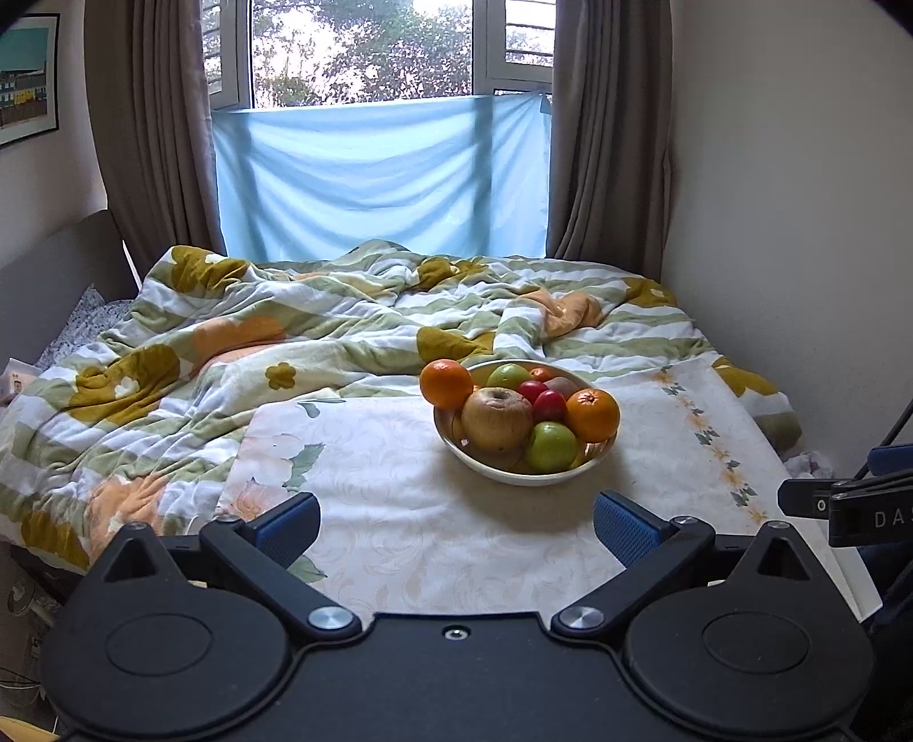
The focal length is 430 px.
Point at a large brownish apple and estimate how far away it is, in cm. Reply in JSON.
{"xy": [496, 413], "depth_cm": 39.1}
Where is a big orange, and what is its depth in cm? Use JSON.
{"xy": [594, 415], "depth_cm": 39.0}
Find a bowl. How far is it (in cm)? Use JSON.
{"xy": [457, 444], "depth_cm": 41.6}
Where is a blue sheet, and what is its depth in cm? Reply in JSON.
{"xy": [451, 176], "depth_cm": 141.8}
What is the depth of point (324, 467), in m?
0.42
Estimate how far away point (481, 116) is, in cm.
128.5
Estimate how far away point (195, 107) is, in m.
0.95
